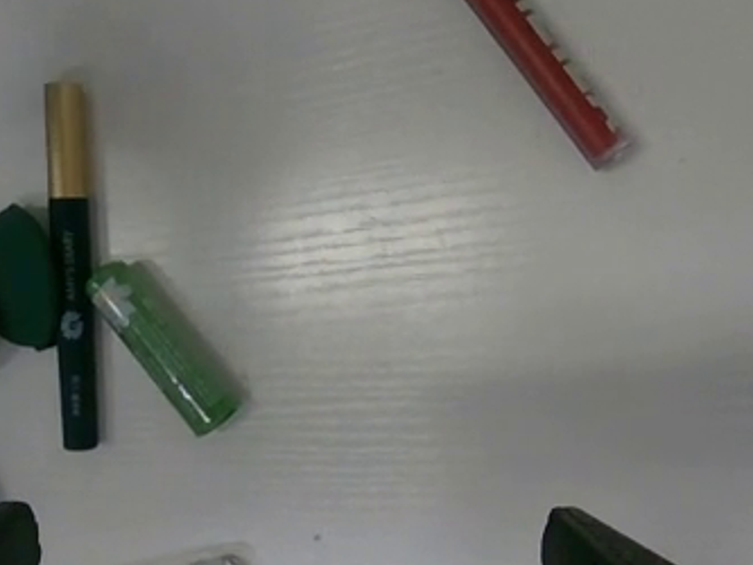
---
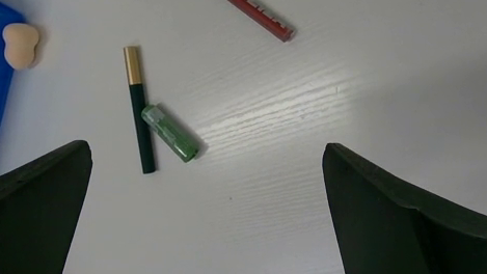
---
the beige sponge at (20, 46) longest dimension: 2.2 inches
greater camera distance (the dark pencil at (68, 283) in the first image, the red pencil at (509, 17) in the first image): the dark pencil
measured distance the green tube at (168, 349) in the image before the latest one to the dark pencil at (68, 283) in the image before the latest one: 1.8 inches
